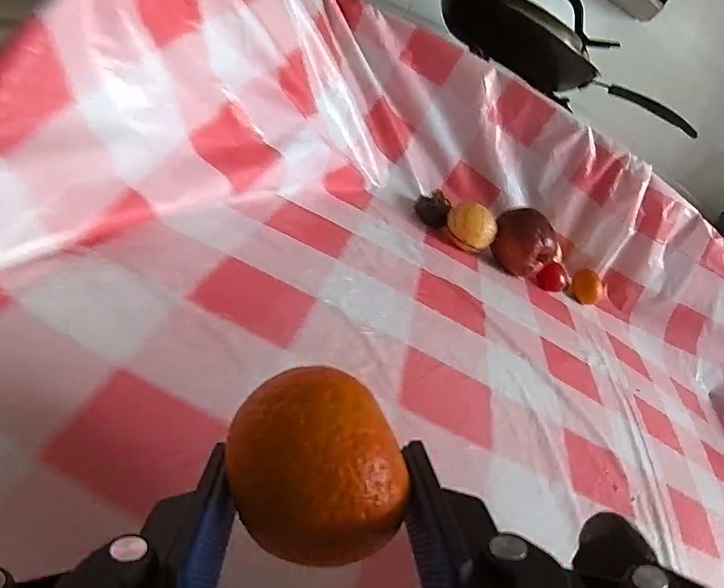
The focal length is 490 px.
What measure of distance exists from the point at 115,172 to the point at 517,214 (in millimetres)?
354

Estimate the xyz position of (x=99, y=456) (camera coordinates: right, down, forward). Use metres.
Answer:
(-0.086, 0.052, 0.136)

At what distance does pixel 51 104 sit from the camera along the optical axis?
0.18m

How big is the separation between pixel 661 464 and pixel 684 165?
0.96m

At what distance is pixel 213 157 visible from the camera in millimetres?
281

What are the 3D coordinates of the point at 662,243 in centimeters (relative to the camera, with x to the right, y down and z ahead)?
(35.3, -6.6, 49.3)

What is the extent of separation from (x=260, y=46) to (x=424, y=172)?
0.24 m

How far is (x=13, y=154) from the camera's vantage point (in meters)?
0.16

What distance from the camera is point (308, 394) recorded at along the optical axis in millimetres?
96

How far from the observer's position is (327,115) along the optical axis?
0.41 metres

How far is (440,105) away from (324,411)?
1.500ft

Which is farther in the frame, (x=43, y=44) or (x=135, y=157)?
(x=135, y=157)

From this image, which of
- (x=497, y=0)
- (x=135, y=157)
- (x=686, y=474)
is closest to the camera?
(x=135, y=157)

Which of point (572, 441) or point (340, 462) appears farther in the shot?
point (572, 441)

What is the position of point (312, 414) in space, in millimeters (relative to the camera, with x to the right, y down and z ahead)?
(-9, 23, 92)

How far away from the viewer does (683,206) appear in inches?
18.63

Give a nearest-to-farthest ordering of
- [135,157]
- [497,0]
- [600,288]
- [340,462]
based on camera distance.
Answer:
[340,462]
[135,157]
[600,288]
[497,0]

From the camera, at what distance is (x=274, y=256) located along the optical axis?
0.944 ft

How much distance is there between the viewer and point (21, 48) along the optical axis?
0.15 m

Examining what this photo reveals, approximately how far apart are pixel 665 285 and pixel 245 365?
1.716 ft

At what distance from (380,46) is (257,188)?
0.25m

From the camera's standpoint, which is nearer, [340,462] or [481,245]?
[340,462]

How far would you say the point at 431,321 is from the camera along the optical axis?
30.9 centimetres
